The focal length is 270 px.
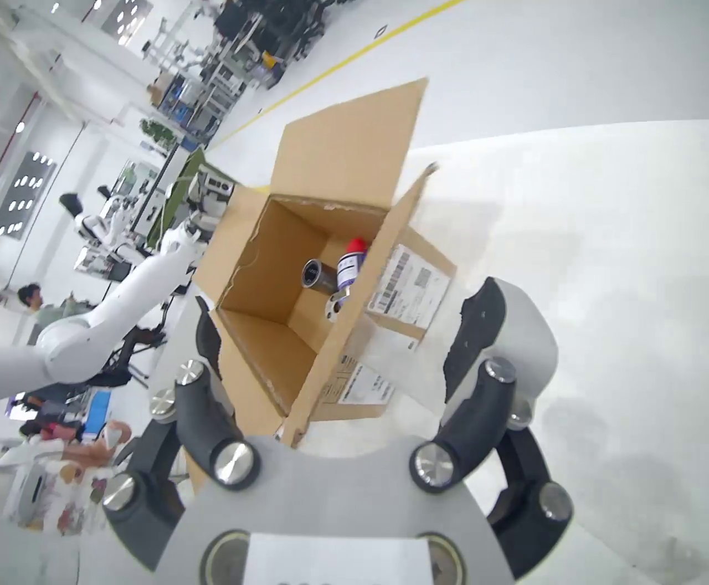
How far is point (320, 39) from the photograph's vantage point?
11.380 ft

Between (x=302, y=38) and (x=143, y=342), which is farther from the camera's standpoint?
(x=302, y=38)

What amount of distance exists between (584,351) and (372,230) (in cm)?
26.0

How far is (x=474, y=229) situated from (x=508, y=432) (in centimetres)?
33.3

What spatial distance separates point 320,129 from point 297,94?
143.78 inches

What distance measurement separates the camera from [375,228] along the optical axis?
0.326m

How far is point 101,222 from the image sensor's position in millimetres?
2601

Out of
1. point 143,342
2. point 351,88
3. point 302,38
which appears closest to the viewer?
point 351,88

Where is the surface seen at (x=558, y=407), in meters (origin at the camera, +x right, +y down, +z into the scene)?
(0.205, 0.117, 0.233)

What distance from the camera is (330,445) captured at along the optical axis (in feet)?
1.341

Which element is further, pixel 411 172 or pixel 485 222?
pixel 411 172

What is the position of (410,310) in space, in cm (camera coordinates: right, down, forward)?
(8.0, 3.2, 31.1)

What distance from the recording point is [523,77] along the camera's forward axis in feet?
3.842

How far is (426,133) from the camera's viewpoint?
1.509 metres

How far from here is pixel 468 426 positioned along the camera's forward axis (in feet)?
0.208

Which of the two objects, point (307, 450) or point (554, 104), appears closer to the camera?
point (307, 450)

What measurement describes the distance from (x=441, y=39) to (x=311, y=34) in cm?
284.4

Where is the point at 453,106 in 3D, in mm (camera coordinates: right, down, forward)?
(634, -1015, 1429)

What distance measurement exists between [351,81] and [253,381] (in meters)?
2.901

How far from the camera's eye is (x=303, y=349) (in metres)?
0.470

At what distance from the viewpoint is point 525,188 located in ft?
1.060

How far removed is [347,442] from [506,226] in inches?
14.89

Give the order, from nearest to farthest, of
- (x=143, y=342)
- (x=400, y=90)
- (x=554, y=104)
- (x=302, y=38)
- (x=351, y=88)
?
(x=400, y=90), (x=554, y=104), (x=351, y=88), (x=143, y=342), (x=302, y=38)
